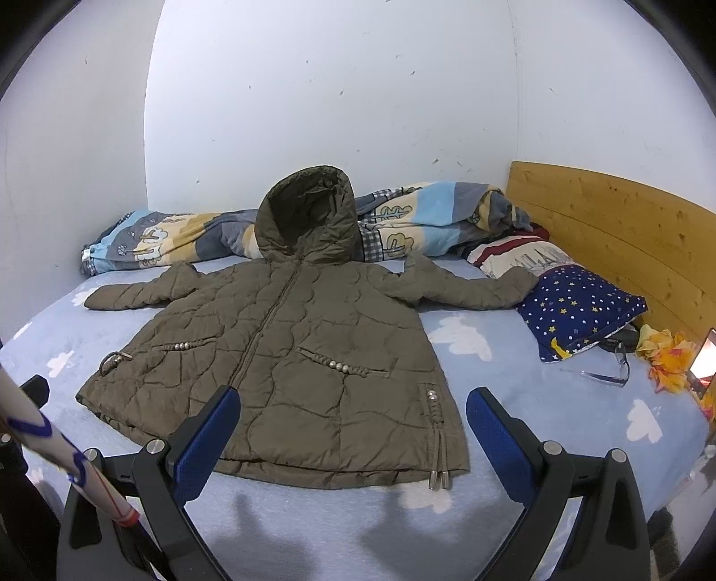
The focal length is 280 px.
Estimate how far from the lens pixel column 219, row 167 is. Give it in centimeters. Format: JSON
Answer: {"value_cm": 108.1}
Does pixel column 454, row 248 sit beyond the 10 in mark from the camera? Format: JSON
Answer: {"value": true}
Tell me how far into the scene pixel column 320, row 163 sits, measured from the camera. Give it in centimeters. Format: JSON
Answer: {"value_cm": 110.9}
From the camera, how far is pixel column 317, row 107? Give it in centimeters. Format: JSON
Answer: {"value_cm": 96.9}
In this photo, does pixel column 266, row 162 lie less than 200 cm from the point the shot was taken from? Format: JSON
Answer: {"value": true}
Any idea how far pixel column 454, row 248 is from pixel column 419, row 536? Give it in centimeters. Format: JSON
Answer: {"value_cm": 82.7}
